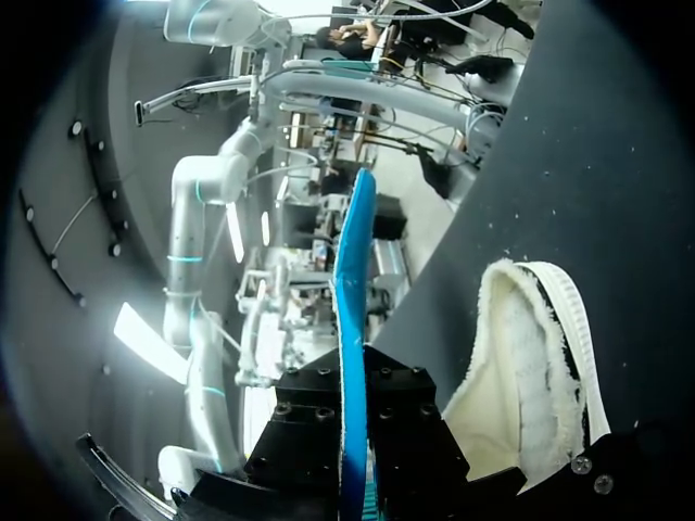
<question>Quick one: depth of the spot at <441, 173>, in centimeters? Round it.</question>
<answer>100 cm or so.</answer>
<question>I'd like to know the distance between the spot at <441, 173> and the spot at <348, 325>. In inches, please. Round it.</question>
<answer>Best guess: 44 in.</answer>
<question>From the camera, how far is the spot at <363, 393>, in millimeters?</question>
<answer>The camera is 76 mm from the spot at <363, 393>.</answer>
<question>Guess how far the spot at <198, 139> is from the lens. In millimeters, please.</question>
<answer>Estimated at 2813 mm.</answer>
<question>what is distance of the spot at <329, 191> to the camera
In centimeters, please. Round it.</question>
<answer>I'd estimate 442 cm.</answer>
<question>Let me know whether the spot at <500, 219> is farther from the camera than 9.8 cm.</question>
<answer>Yes.</answer>
